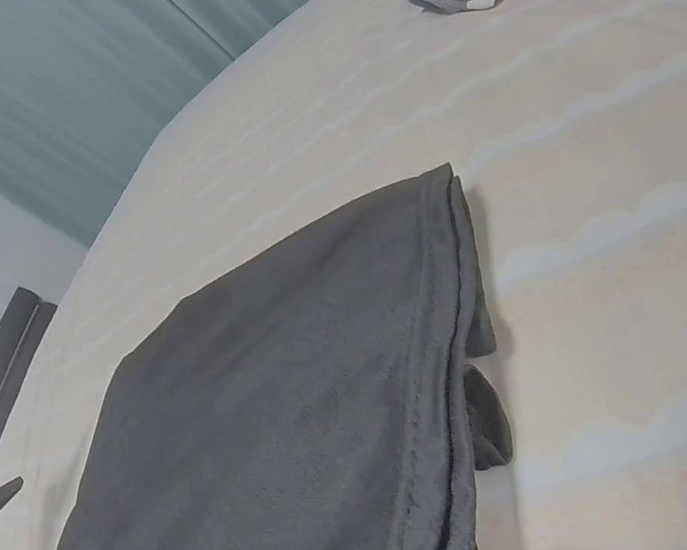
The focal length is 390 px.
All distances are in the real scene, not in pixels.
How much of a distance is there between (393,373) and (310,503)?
5.3cm

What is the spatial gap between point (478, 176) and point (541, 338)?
0.099 metres

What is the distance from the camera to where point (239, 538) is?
12.4 cm

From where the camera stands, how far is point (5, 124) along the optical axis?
5.426ft

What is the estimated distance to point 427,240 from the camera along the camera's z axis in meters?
0.165

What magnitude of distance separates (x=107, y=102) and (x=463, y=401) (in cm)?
208.5

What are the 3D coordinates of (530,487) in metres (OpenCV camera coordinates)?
(0.058, 0.060, 0.100)

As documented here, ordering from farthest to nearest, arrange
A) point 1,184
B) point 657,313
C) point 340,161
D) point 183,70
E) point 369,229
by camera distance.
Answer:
point 1,184 → point 183,70 → point 340,161 → point 369,229 → point 657,313

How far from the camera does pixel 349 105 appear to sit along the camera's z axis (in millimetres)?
352

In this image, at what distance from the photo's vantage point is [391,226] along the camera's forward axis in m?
0.185

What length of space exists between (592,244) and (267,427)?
0.481 feet

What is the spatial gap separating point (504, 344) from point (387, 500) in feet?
0.228

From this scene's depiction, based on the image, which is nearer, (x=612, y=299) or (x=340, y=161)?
(x=612, y=299)

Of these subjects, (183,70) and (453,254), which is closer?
(453,254)

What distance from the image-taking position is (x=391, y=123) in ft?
0.931

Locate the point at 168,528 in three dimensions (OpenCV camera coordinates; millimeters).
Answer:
(-83, 115, 149)

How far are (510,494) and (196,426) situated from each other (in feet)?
0.491

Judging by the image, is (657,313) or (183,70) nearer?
(657,313)

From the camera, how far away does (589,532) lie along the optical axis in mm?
83

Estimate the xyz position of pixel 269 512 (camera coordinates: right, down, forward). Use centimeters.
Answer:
(-2.7, 8.5, 12.5)

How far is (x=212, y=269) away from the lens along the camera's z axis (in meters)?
0.329

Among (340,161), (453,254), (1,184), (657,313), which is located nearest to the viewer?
(657,313)

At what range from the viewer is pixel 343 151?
0.993ft
